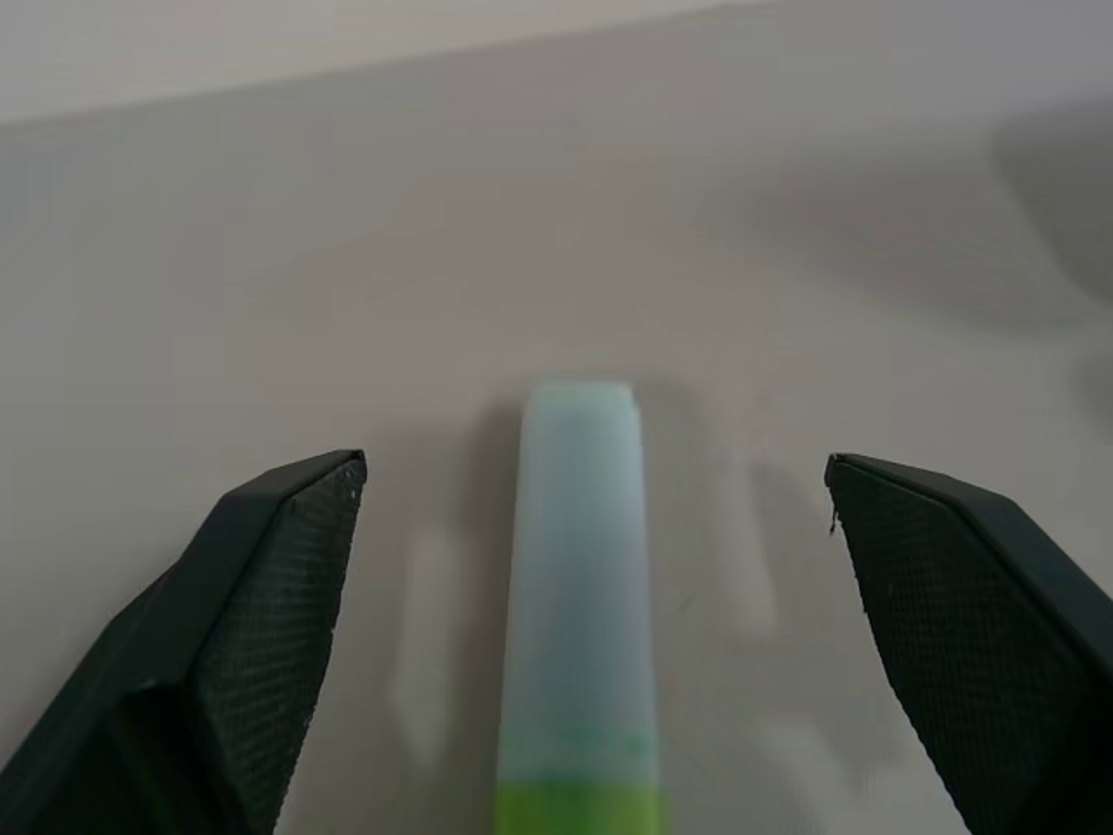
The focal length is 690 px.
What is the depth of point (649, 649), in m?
0.114
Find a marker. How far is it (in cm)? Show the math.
Pixel: (578, 607)
Edges: (508, 607), (651, 607)
Apparent span = 651 - 508 = 143 px
Physical span: about 2.4 cm
Depth = focal length * physical span / apparent span = 690 * 2.4 / 143 = 11.6 cm
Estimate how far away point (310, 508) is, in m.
0.081
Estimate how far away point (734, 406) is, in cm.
15.0
